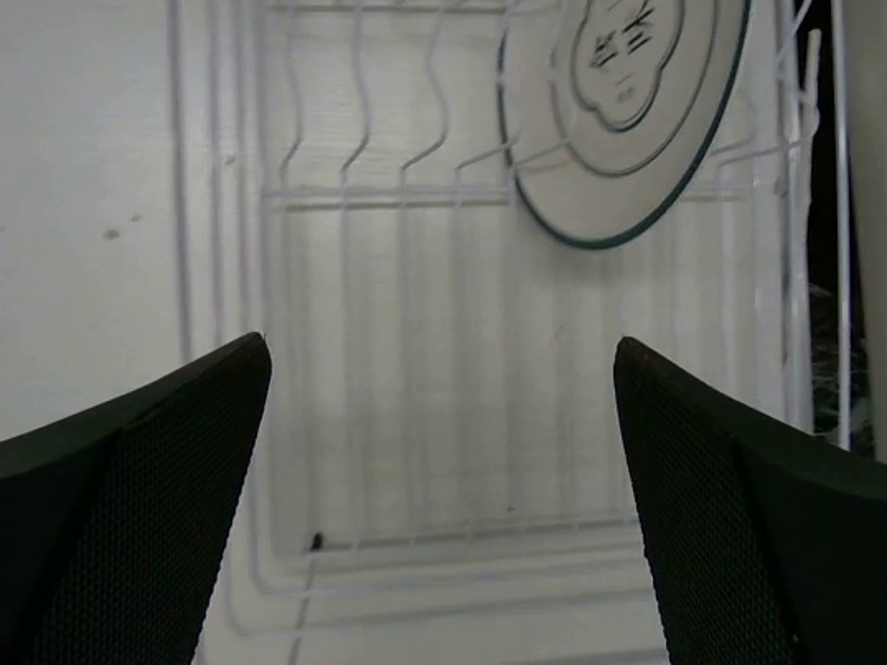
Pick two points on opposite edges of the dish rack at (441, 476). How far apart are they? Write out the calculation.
Actual size ≈ 36.9 cm
Edge pixels: (180, 269), (802, 247)
Size in pixels = √((802 - 180)² + (269 - 247)²) = 622 px
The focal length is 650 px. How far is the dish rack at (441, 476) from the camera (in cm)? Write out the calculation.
Distance from the camera = focal length · actual size / size in pixels = 650 · 36.9 / 622 = 38.6 cm
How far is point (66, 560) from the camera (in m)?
0.074
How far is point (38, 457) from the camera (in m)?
0.078
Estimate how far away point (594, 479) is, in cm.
38.3
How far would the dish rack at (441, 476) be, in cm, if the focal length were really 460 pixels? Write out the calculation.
Distance from the camera = focal length · actual size / size in pixels = 460 · 36.9 / 622 = 27.3 cm
